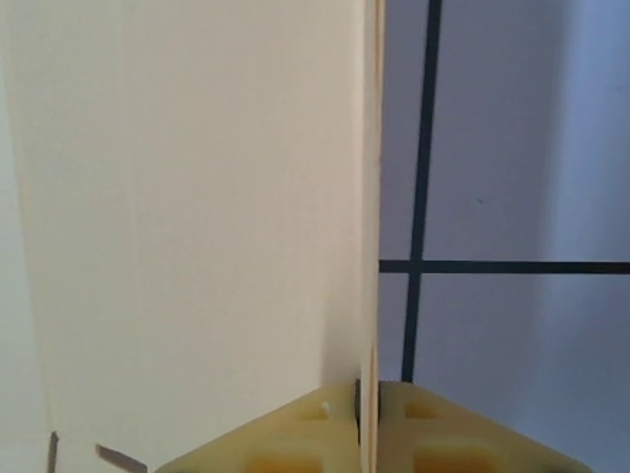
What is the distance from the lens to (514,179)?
16.0 centimetres

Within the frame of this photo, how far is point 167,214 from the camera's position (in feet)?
0.495

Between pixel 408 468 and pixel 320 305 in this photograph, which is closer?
pixel 408 468

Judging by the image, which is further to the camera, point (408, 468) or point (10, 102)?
point (10, 102)

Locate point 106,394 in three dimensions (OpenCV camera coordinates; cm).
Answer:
(-5.9, 4.5, 16.6)

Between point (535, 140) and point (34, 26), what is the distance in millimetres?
139

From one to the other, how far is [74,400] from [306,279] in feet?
0.254

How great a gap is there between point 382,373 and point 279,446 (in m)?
0.104

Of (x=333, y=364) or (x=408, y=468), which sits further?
(x=333, y=364)

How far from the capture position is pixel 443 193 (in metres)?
0.160

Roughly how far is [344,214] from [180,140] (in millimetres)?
47

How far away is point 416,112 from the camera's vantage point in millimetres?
154

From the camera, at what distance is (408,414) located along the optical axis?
8.0cm

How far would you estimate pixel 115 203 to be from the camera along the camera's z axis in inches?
5.99

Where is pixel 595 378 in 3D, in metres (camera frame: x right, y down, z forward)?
(0.092, 0.047, 0.178)

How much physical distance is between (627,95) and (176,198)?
132 millimetres

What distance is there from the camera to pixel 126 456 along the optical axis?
17.0cm

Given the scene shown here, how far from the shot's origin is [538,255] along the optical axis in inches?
6.55

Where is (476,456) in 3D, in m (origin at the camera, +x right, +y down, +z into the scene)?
(0.020, 0.027, 0.069)

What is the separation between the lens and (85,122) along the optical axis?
0.149 m

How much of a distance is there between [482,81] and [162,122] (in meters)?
0.088
